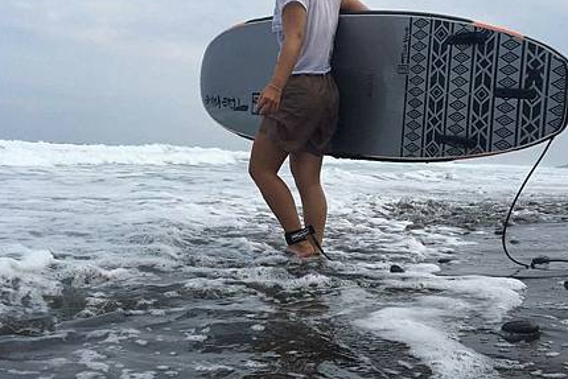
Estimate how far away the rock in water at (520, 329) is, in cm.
211.9
